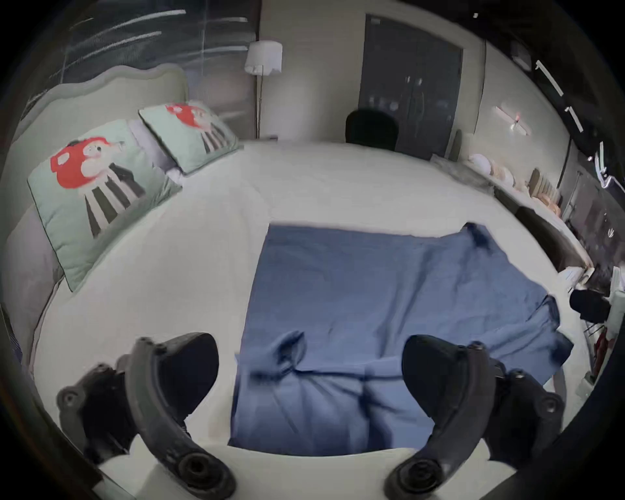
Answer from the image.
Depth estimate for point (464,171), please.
About 32 in.
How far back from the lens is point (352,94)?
About 71 in.
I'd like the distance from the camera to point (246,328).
About 7 in.
